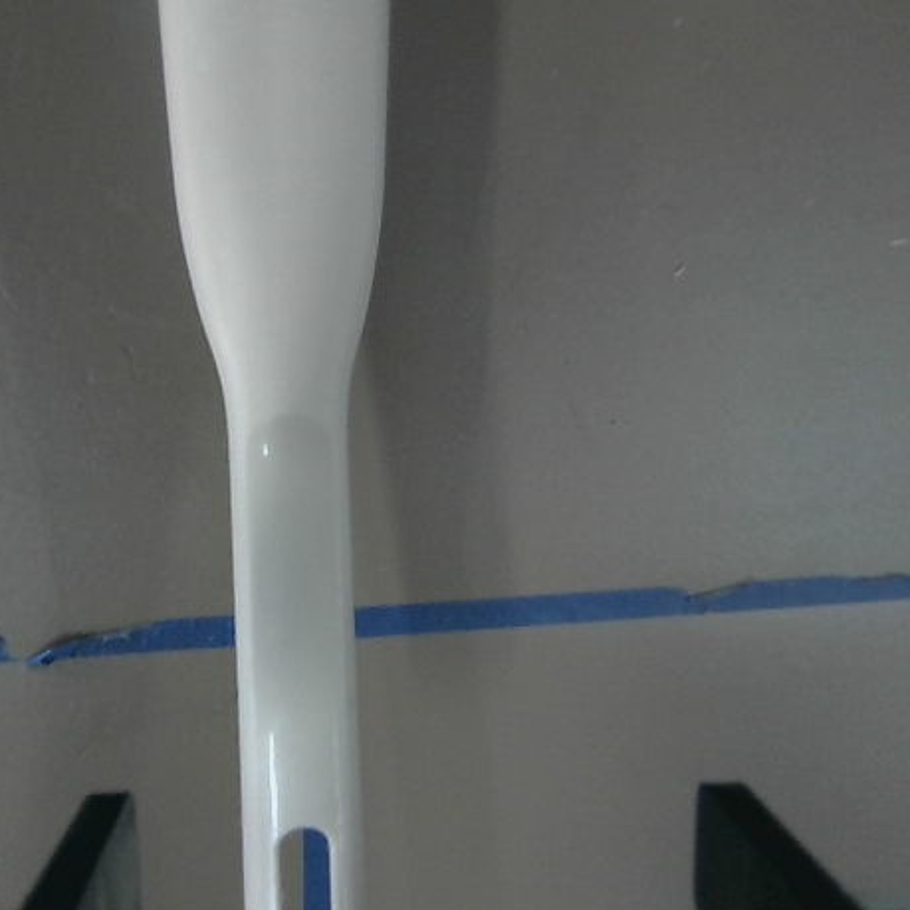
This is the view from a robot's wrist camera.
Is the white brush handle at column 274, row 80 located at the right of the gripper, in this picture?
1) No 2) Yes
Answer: 1)
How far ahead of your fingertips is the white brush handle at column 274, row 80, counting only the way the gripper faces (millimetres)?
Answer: 9 mm
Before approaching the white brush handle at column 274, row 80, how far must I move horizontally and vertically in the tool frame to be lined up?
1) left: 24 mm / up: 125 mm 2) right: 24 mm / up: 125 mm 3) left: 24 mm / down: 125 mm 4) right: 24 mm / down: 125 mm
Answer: 1)
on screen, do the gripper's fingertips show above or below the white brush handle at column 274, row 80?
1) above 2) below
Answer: 2)
